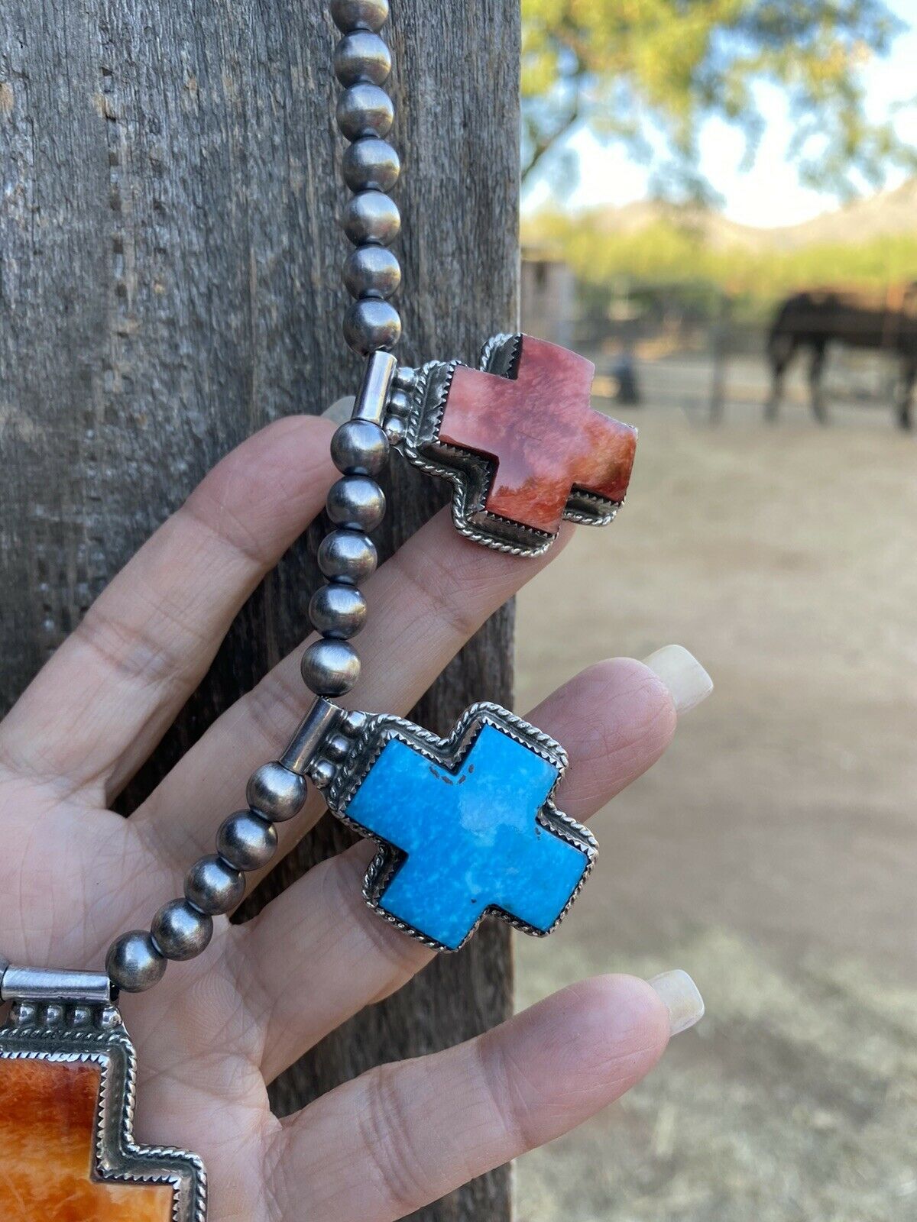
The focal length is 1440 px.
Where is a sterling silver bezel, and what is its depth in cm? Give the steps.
Position in the image: (449, 763)
Opposite edges: (339, 767), (596, 841)
Size in pixels = sqrt((596 - 339)^2 + (841 - 767)^2) = 267 px
True size: about 3.7 cm
Depth = focal length * true size / size in pixels = 1440 * 3.7 / 267 = 20.0 cm
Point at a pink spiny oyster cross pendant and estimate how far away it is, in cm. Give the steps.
Position in the image: (519, 443)
Opposite edges: (419, 372), (617, 511)
Size in pixels = sqrt((617 - 419)^2 + (511 - 372)^2) = 242 px
True size: about 3.4 cm
Depth = focal length * true size / size in pixels = 1440 * 3.4 / 242 = 20.2 cm
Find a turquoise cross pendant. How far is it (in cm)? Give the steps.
Position in the image: (458, 822)
Opposite edges: (324, 736), (574, 897)
Size in pixels = sqrt((574 - 324)^2 + (897 - 736)^2) = 297 px
True size: about 4.1 cm
Depth = focal length * true size / size in pixels = 1440 * 4.1 / 297 = 19.9 cm
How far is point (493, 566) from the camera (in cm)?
20.5
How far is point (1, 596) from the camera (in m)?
0.218
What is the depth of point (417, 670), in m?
0.209
